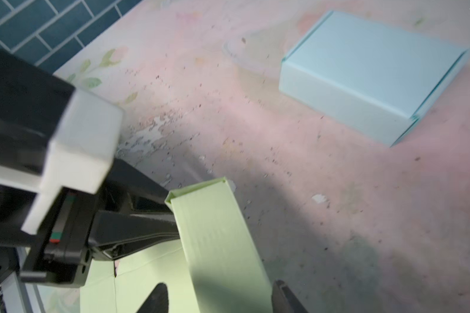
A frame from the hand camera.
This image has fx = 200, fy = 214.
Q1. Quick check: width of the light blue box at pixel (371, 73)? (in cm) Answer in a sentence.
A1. Side to side, the width of the light blue box at pixel (371, 73) is about 15.1cm.

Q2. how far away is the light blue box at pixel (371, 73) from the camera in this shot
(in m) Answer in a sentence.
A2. The distance from the camera to the light blue box at pixel (371, 73) is 0.212m.

